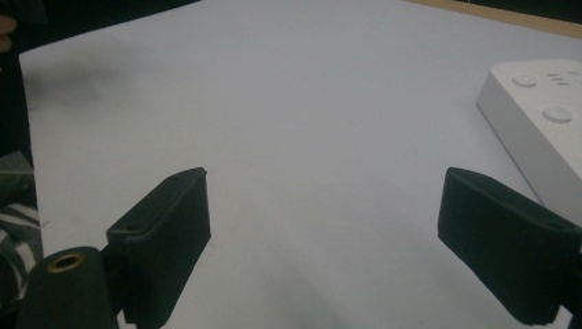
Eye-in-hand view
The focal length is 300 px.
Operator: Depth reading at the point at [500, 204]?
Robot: 72 mm
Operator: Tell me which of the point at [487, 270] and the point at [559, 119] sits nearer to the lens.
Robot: The point at [487, 270]
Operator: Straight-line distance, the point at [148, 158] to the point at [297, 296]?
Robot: 168 mm
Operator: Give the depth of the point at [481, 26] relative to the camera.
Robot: 355 mm
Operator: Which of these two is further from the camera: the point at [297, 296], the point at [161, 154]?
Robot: The point at [161, 154]
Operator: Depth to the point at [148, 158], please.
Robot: 244 mm
